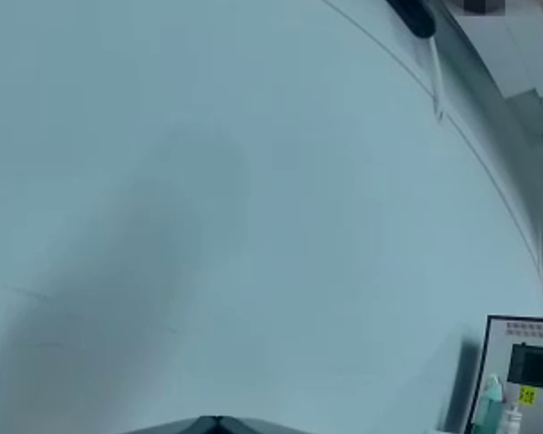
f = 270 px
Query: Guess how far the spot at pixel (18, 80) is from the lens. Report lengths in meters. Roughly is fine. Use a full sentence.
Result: In this image, the depth of the spot at pixel (18, 80) is roughly 0.35 meters.
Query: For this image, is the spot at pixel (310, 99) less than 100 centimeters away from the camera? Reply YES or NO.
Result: YES
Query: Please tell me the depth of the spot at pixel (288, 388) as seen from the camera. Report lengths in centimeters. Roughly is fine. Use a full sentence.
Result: The spot at pixel (288, 388) sits 48 centimeters from the camera.
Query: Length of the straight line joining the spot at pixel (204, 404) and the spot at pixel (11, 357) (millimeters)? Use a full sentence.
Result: Between the spot at pixel (204, 404) and the spot at pixel (11, 357), the distance is 328 millimeters.
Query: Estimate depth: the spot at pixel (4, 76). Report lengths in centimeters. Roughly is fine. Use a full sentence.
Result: The camera is separated from the spot at pixel (4, 76) by 33 centimeters.
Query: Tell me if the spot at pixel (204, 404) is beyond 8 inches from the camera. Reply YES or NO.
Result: YES
